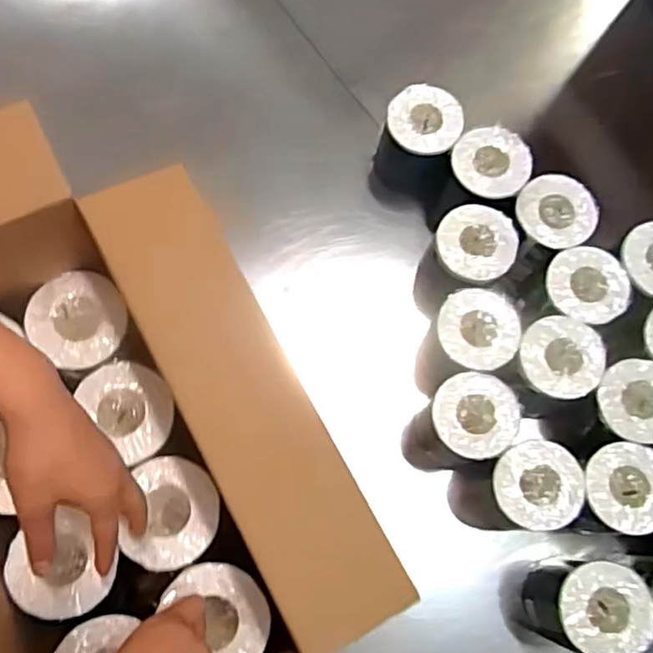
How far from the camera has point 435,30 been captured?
3.345 ft

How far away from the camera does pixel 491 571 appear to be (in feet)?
2.560

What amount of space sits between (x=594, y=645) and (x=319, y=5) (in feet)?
3.046

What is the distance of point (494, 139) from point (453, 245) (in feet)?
0.485

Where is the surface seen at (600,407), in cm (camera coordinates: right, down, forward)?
(29.3, 8.7, 71.9)

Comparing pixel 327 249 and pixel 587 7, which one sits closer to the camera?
pixel 327 249

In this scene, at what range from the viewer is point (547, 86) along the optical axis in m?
1.004

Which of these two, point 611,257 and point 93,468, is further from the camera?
point 611,257

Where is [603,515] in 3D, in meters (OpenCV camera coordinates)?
(0.283, 0.195, 0.685)

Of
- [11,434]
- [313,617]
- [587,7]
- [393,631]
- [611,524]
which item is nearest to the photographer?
[11,434]

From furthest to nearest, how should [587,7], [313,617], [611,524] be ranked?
[587,7]
[611,524]
[313,617]

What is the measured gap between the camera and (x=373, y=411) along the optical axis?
887 millimetres

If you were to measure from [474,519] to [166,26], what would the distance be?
0.902 m

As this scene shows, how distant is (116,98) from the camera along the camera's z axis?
1.089 meters

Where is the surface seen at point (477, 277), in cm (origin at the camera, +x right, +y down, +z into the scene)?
(16.9, -5.4, 75.4)

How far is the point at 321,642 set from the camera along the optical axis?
0.443 m

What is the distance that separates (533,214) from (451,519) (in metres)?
0.383

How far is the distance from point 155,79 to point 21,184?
504mm

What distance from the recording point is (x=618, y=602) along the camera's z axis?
65.6 cm

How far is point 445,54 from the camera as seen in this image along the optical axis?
101.5 cm

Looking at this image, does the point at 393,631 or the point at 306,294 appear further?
the point at 306,294

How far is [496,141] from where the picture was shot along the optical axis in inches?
31.80

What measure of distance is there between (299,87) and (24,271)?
59.8 centimetres
